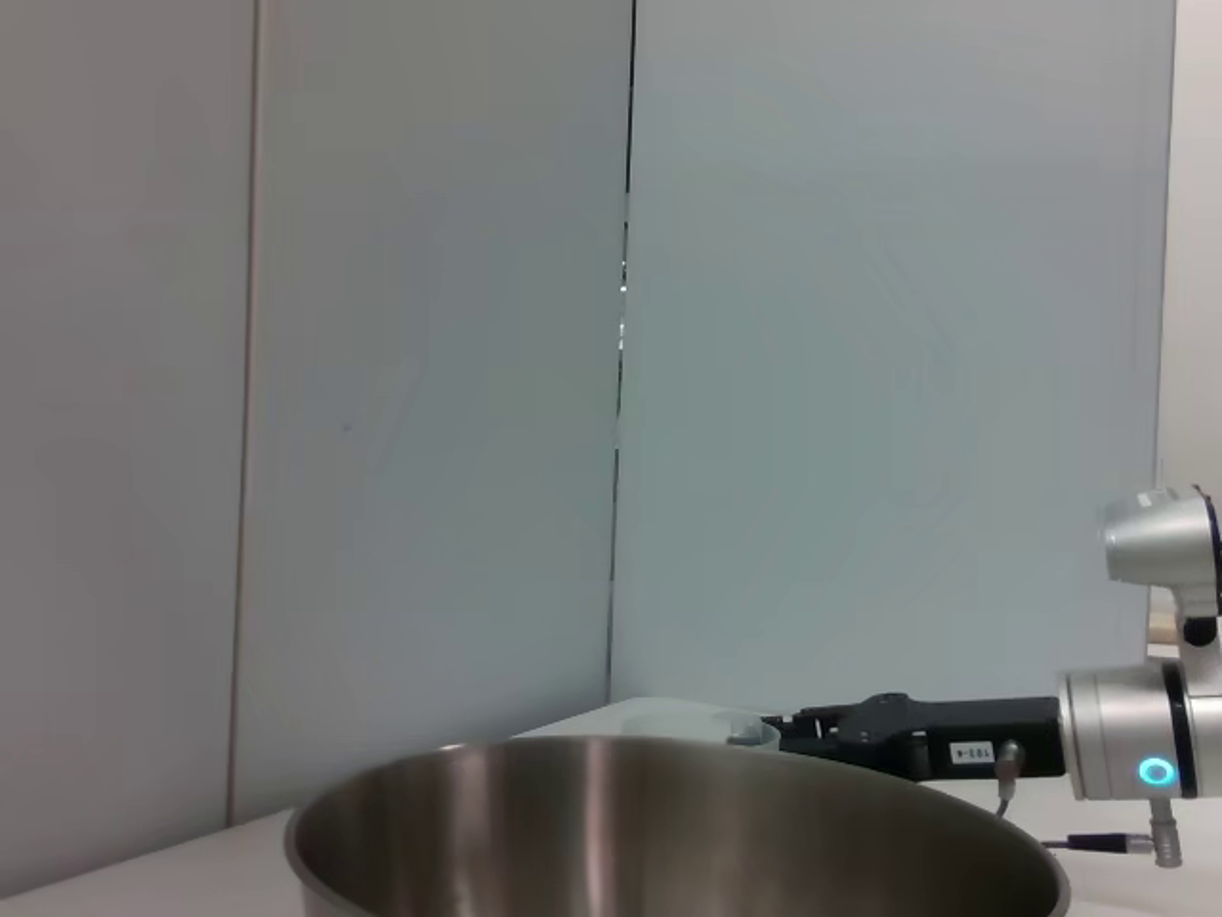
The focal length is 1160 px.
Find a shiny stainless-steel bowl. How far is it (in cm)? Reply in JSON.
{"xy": [669, 831], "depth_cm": 42.8}
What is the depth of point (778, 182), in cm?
86.9
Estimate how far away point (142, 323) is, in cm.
54.2
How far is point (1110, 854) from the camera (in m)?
0.60
